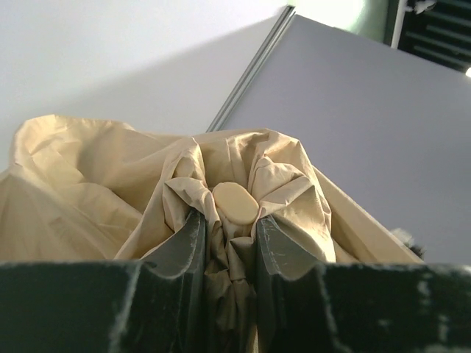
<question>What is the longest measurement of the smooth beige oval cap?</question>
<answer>2.3 centimetres.</answer>
